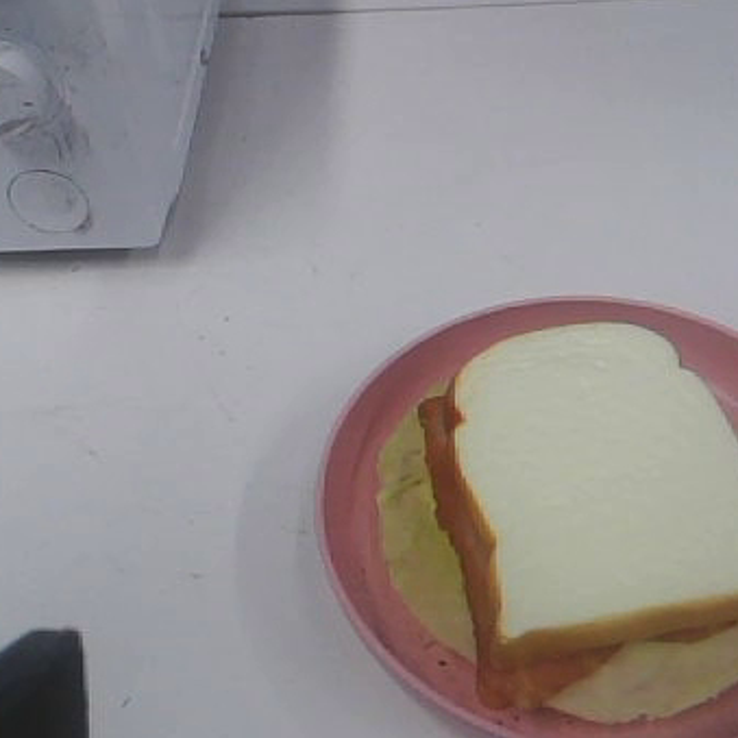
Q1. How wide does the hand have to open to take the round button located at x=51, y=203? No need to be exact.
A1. 36 millimetres

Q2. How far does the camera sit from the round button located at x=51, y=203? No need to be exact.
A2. 504 millimetres

